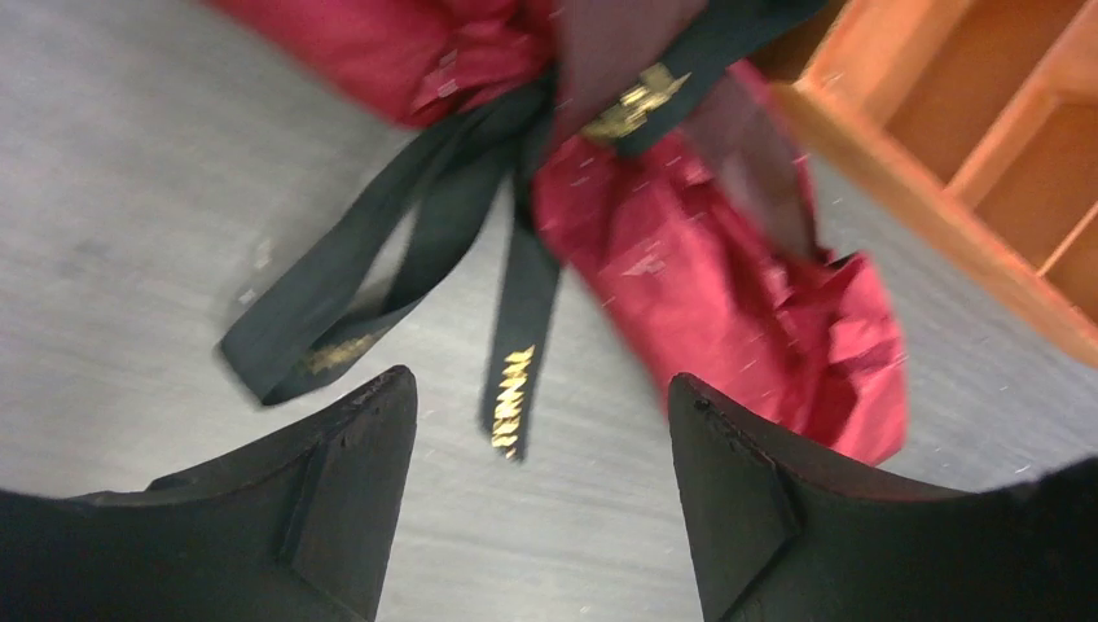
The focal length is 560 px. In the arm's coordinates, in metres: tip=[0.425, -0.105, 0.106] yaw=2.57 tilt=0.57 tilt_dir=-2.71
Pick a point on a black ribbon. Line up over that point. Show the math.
Black ribbon: at (299, 337)
Going straight down, the gripper lands at: (472, 278)
Gap right in the image ≈ -0.066 m
Gap up in the image ≈ -0.009 m
Image right, in the arm's axes = (cos(yaw), sin(yaw)) = (cos(2.57), sin(2.57)) = (-0.841, 0.541)
Image up, in the arm's axes = (-sin(yaw), cos(yaw)) = (-0.541, -0.841)
Move = gap right × image right + gap up × image up = -0.066 × (-0.841, 0.541) + (-0.009) × (-0.541, -0.841) = (0.060, -0.028) m
Goal = tip + move = (0.425, -0.105) + (0.060, -0.028) = (0.485, -0.133) m
Distance to move = √(0.060² + (-0.028)²) = 0.066 m
Lined up before moving (within 0.02 m)? 0.066 ≥ 0.02, so no
